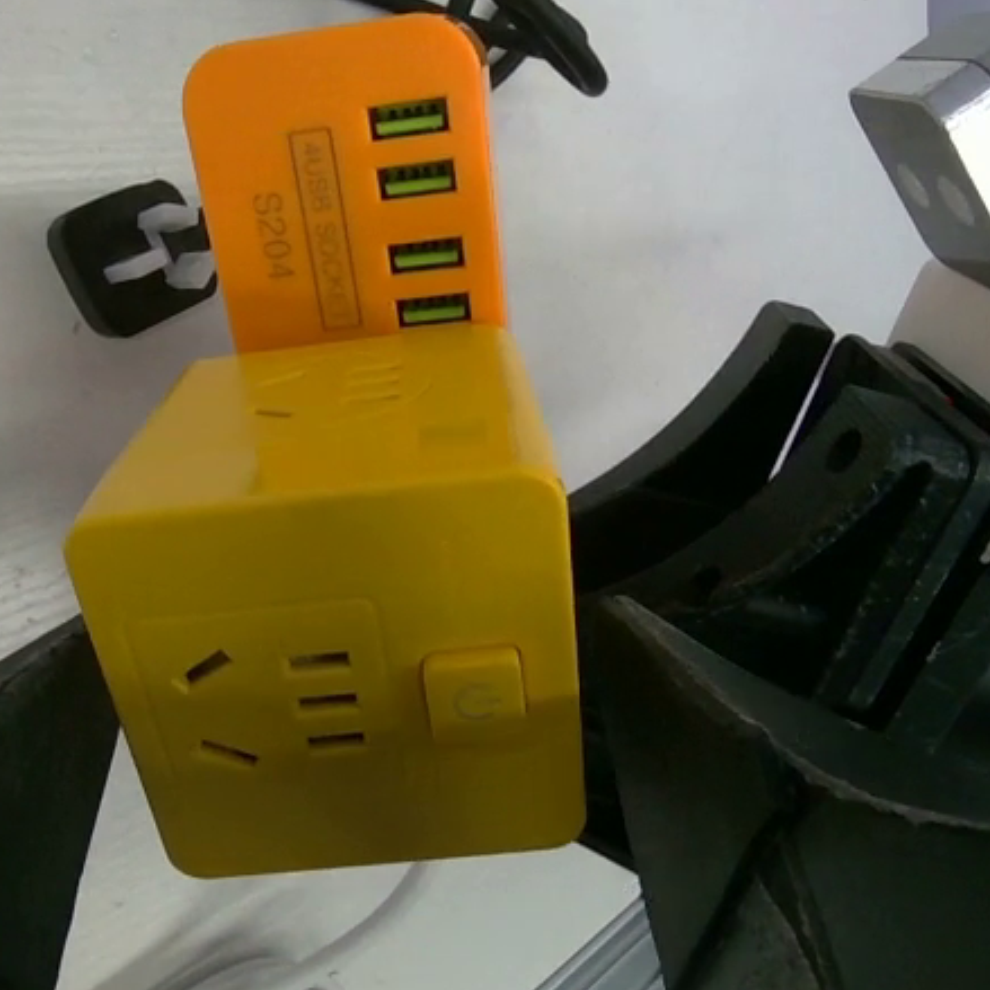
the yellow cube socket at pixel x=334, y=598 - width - 5.7 centimeters.
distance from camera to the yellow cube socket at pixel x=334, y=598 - 10.1 centimeters.
